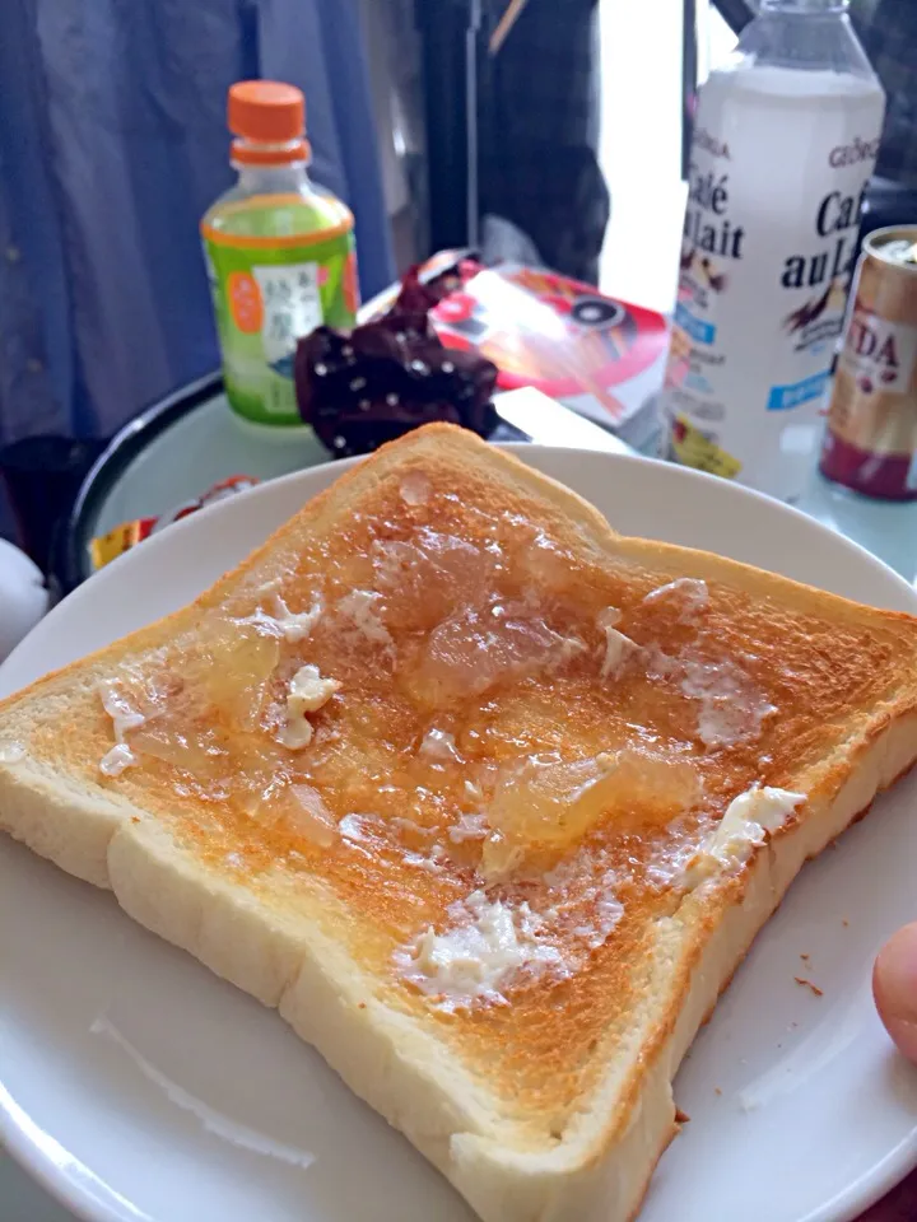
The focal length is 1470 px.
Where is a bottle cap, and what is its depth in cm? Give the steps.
Pixel: (266, 120)
Edge pixels: (240, 80), (293, 159)
Size in the image = sqrt((293 - 240)^2 + (159 - 80)^2) = 95 px
True size: about 4.1 cm
Depth = focal length * true size / size in the image = 1470 * 4.1 / 95 = 63.4 cm
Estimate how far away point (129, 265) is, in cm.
86.3
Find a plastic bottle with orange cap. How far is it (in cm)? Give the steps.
Pixel: (273, 253)
Edge pixels: (273, 424), (275, 83)
Size in the image = sqrt((275 - 273)^2 + (424 - 83)^2) = 341 px
True size: about 15.5 cm
Depth = focal length * true size / size in the image = 1470 * 15.5 / 341 = 66.8 cm
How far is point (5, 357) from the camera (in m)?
0.86
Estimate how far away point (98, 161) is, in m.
0.82
